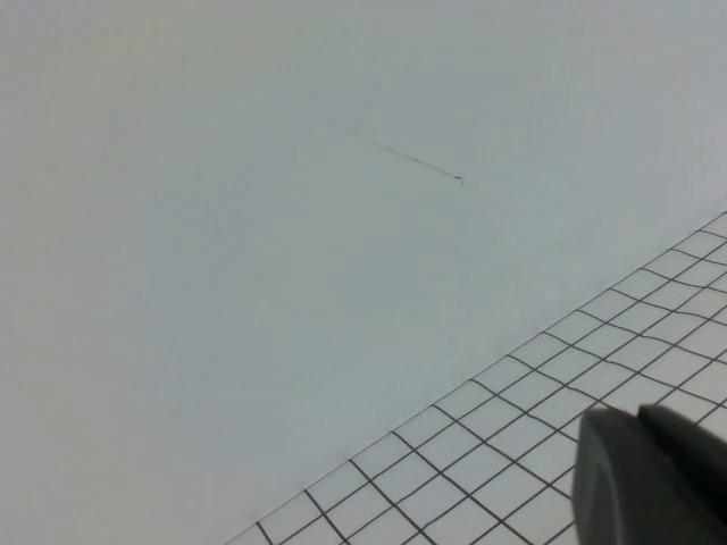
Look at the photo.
the surface at x=248, y=489 range from camera - 21in
the surface at x=169, y=504 distance from the surface at x=678, y=19 - 24in
the surface at x=169, y=504 or the surface at x=93, y=257 farther away - the surface at x=169, y=504
camera-to-surface at x=678, y=19 distance - 25in
line length the surface at x=337, y=118 to the surface at x=248, y=489 - 12in
the surface at x=143, y=424 depth (from camera) - 19in
